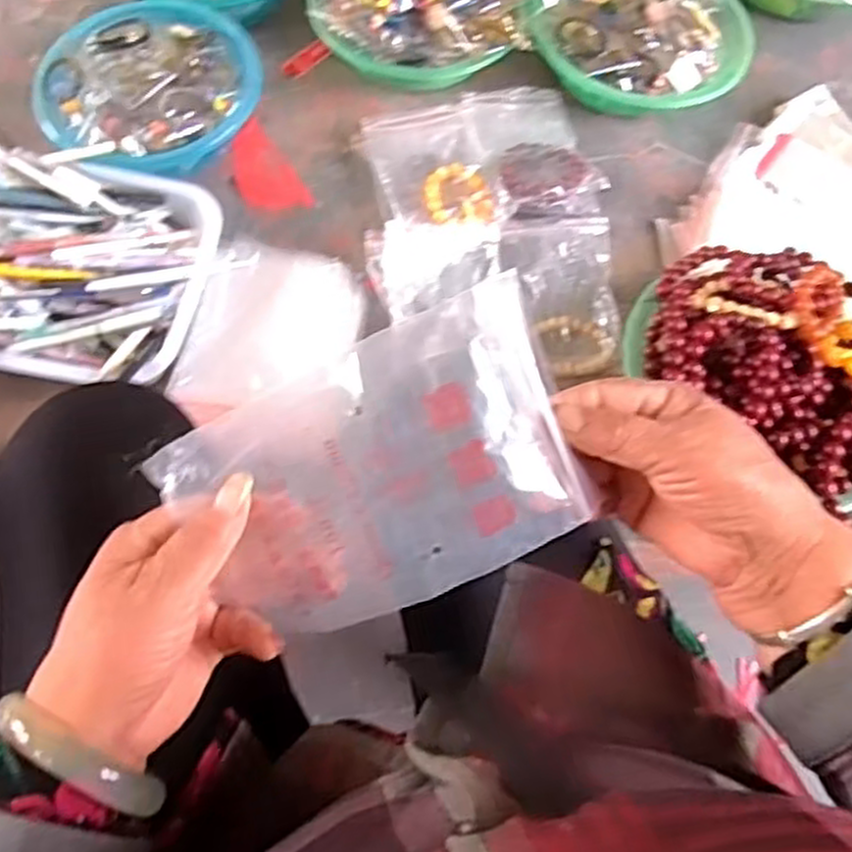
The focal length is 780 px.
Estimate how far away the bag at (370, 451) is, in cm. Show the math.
Opposite edges: (141, 472), (519, 283)
Actual size ≈ 18.5 cm
Apparent size = √((519 − 141)² + (472 − 283)²) = 423 px
Depth = focal length × actual size / apparent size = 780 × 18.5 / 423 = 34.1 cm
